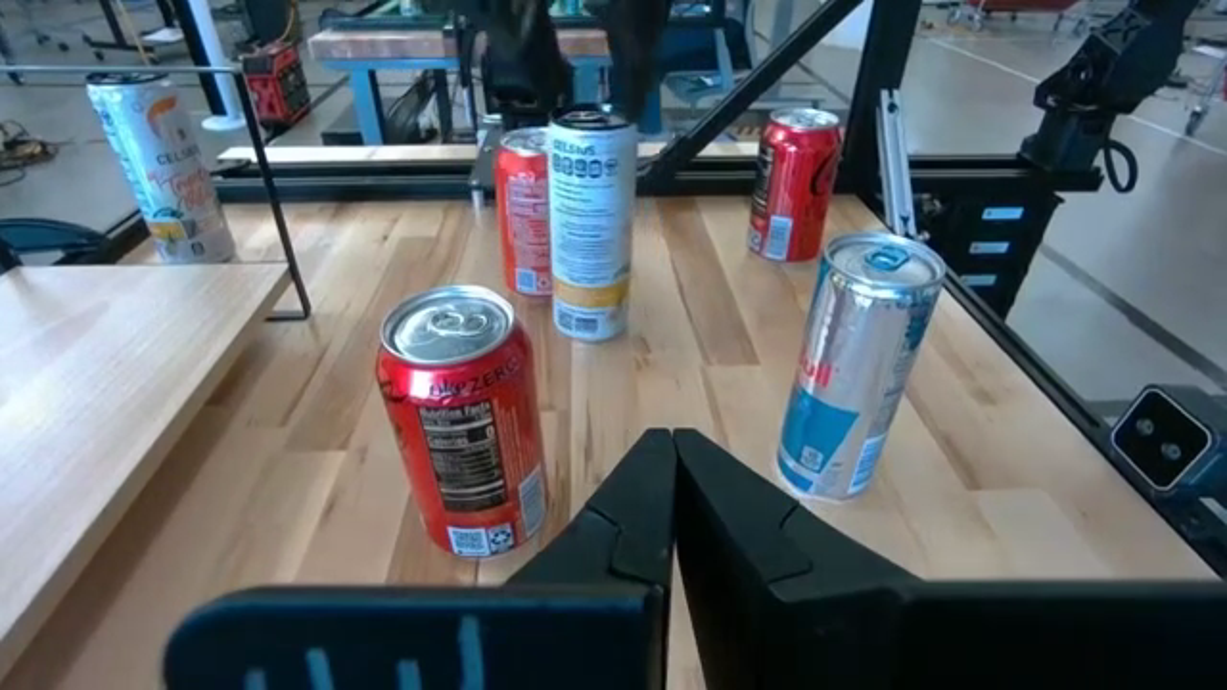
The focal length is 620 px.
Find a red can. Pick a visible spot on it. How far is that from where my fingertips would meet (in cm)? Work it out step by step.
Where the fingertips would meet: pixel (675, 459), depth ≈ 11.0 cm
Red can: pixel (798, 146), depth ≈ 49.3 cm
Ahead = object depth - fingertip depth = 49.3 - 11.0 = 38.3 cm
Right of the fingertips ≈ 13.4 cm
Down from the fingertips ≈ -18.1 cm
Total distance = √(ahead² + right² + down²) = √(38.3² + 13.4² + (-18.1)²) = 44.4 cm
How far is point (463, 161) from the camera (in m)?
0.722
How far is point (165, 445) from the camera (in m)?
0.317
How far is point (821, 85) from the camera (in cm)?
264.6
